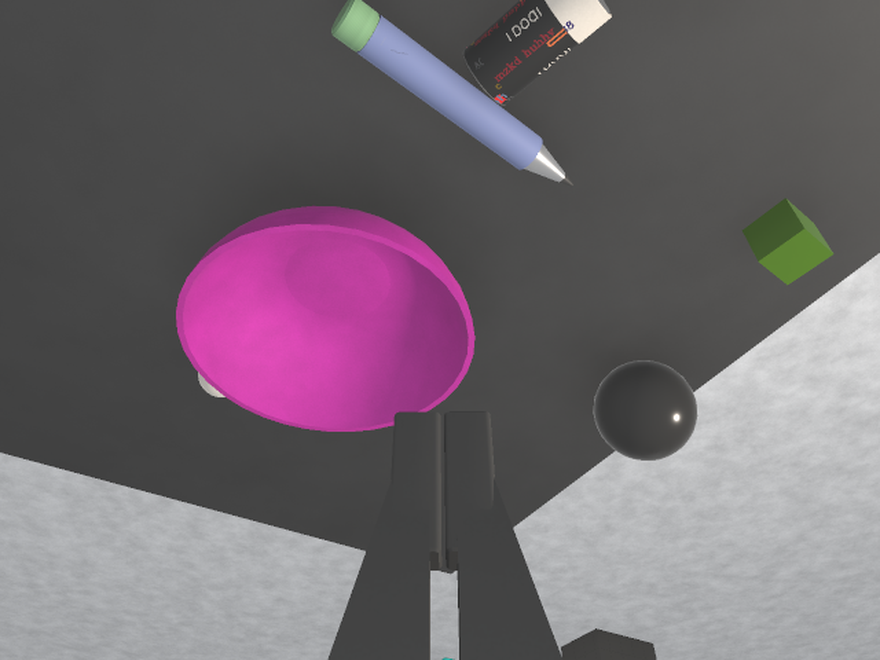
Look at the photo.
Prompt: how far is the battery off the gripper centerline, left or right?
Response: right 3.3 centimetres

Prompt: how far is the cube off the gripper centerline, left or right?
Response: right 15.8 centimetres

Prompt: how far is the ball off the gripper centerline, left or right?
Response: right 10.9 centimetres

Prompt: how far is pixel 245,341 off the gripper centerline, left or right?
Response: left 10.1 centimetres

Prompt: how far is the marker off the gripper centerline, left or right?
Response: right 0.2 centimetres

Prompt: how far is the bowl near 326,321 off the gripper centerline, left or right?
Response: left 6.1 centimetres

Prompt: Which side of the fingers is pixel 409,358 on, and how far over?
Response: left 1.6 centimetres

